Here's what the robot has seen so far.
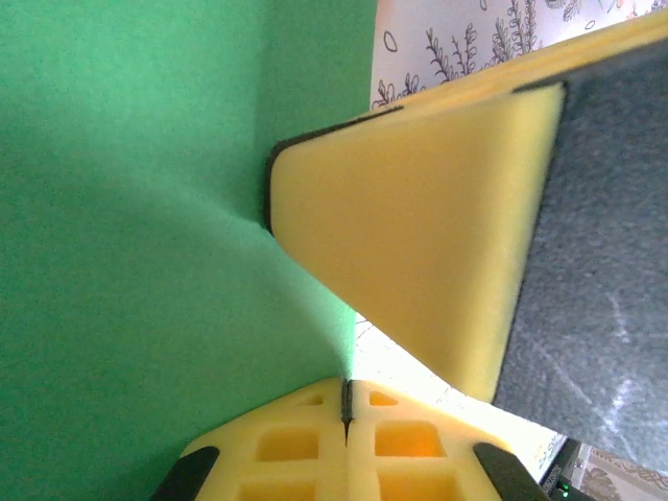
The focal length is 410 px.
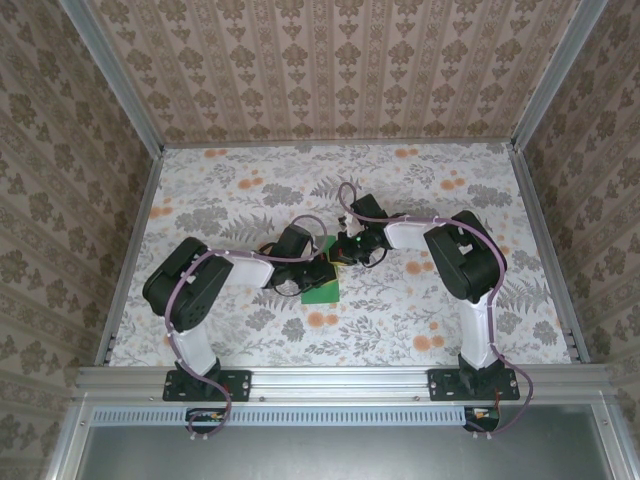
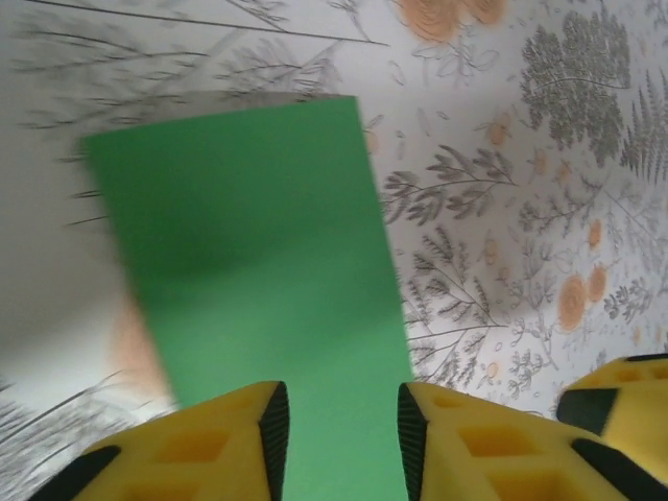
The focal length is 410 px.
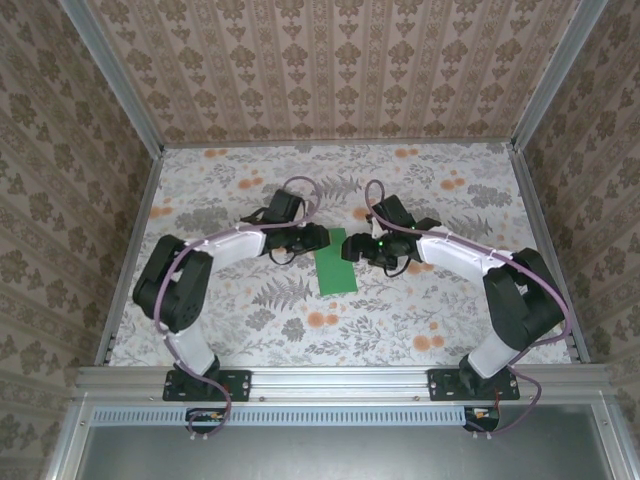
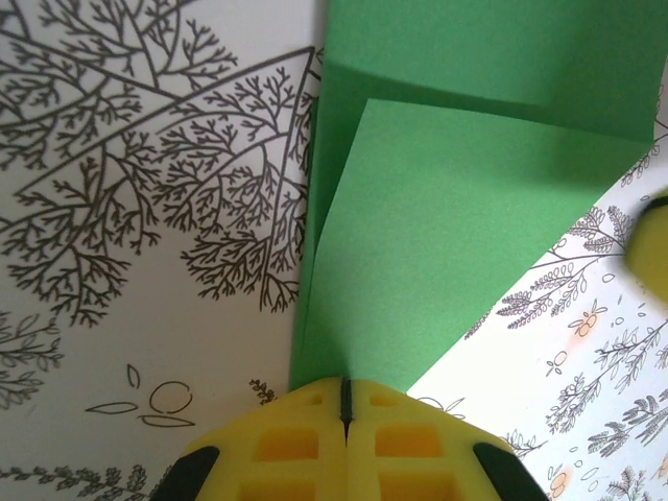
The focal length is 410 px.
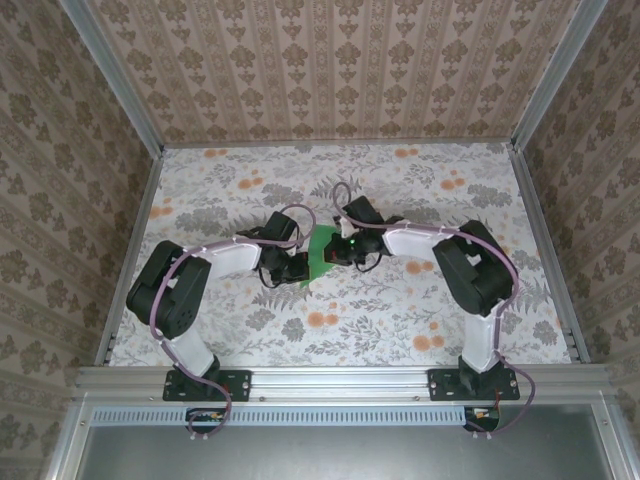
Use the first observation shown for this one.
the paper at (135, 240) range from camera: 5.2 cm
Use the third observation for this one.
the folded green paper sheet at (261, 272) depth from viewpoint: 13.9 cm
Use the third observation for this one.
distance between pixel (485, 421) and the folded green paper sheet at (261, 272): 8.9 cm
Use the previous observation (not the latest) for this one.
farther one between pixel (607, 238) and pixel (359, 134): Pixel (607, 238)
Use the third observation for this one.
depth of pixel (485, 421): 7.0 cm
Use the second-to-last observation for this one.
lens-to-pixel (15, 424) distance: 6.6 cm
